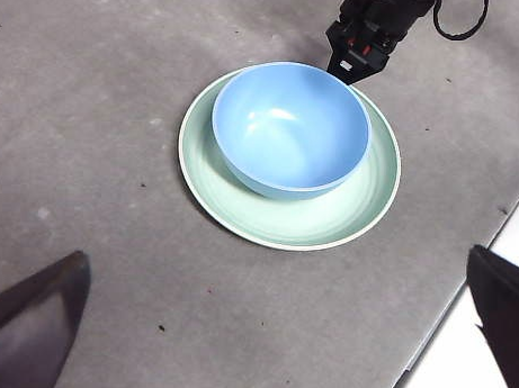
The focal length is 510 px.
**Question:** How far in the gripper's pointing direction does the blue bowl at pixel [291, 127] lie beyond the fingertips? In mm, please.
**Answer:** 352 mm

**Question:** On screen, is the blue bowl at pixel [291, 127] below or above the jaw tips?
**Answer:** Above

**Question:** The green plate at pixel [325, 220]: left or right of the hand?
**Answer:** Right

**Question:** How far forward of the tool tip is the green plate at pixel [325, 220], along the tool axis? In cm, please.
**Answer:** 28.1 cm

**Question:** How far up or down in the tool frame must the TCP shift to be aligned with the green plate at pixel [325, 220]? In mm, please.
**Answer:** 148 mm down

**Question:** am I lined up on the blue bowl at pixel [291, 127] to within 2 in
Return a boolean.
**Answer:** False

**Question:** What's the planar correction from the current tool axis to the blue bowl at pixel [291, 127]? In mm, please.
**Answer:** 8 mm right / 87 mm down

